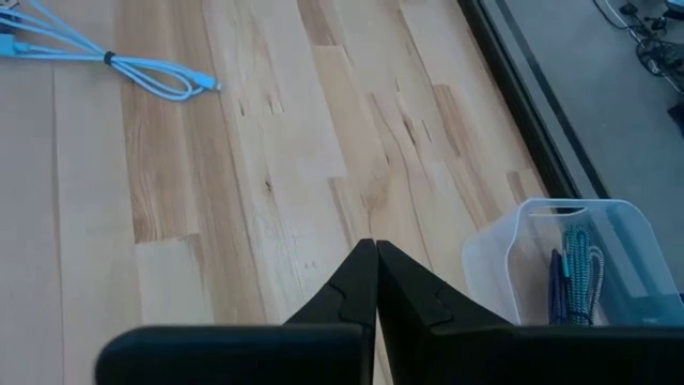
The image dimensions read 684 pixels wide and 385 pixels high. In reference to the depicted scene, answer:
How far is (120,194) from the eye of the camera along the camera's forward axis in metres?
0.255

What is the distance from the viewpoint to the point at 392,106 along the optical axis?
1.198ft

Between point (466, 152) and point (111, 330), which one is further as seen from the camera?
point (466, 152)

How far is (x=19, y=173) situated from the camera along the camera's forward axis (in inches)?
9.48

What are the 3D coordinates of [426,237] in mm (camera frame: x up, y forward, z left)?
(-40, 319, -77)

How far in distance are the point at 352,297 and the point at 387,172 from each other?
0.888ft

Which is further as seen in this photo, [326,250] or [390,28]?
[390,28]

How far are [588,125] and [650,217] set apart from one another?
0.559 meters

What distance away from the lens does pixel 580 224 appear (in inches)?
12.55

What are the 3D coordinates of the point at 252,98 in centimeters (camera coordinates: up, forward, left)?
(8.8, 31.9, 8.3)

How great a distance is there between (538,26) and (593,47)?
42.5cm

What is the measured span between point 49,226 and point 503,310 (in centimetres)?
33.2

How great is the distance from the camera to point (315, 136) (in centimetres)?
32.4

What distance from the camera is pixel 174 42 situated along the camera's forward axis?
316 millimetres

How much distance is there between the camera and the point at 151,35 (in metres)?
0.311

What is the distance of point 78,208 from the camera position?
0.244 metres

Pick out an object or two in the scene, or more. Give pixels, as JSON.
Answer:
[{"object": "clear bin", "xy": [572, 262]}]

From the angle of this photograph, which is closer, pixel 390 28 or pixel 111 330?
pixel 111 330
